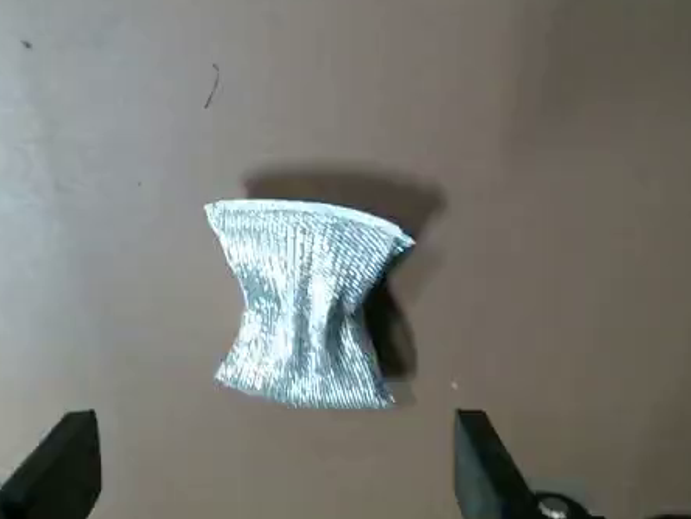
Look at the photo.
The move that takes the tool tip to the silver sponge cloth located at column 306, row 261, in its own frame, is 4 millimeters to the right, 10 millimeters up and 145 millimeters forward.
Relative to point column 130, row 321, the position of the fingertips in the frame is lower.
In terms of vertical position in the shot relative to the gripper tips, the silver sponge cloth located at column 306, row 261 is further up.
